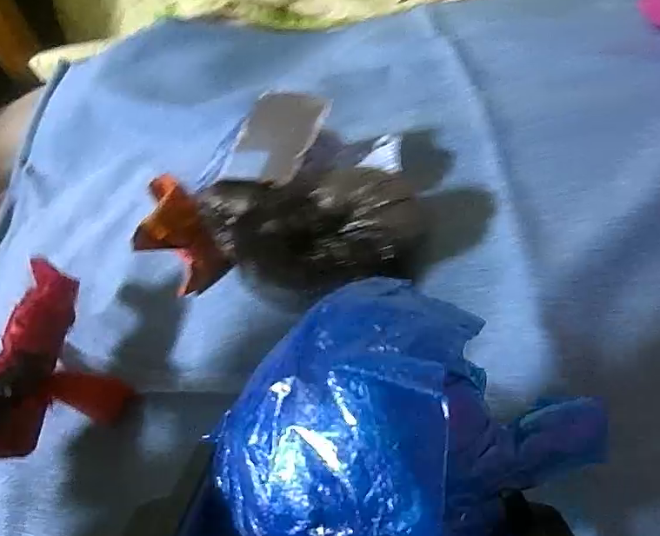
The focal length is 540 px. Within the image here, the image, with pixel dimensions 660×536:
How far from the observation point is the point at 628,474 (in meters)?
0.149

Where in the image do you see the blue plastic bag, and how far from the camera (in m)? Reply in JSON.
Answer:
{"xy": [350, 482], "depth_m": 0.081}

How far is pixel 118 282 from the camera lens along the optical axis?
351 millimetres

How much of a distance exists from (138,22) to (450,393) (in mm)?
981

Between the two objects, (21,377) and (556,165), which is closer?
(21,377)

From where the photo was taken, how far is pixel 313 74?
0.482 m

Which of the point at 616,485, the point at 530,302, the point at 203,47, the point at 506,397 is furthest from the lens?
the point at 203,47

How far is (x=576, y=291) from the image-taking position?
0.677 ft

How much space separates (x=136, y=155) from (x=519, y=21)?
1.300 ft

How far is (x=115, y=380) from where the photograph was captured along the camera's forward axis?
0.864ft

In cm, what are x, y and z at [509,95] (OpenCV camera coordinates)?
(12.3, -12.2, 34.3)

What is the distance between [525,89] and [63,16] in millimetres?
915

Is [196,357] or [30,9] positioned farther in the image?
[30,9]

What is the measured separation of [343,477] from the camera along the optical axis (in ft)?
0.269

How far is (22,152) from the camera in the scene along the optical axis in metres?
0.569

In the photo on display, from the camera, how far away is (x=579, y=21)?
16.75 inches

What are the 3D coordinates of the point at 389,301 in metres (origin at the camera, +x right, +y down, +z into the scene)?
(0.011, 0.006, 0.101)

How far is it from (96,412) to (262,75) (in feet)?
1.295
